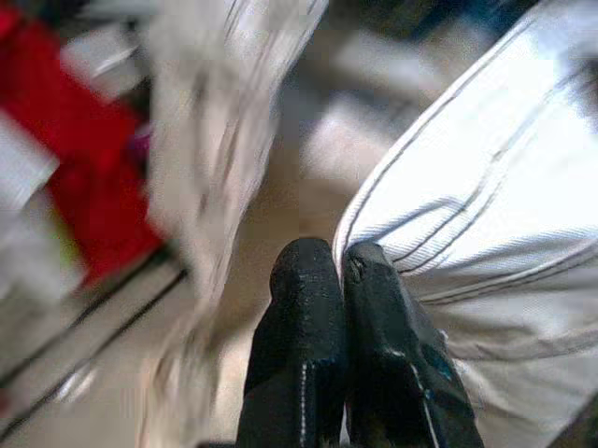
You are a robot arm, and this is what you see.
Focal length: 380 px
distance camera to the spot at (27,418) (meters) = 0.850
distance camera to the spot at (441,256) (meters) = 0.104
distance camera to the spot at (462,220) (meters) = 0.103
distance camera to the spot at (446,242) (meters) = 0.103
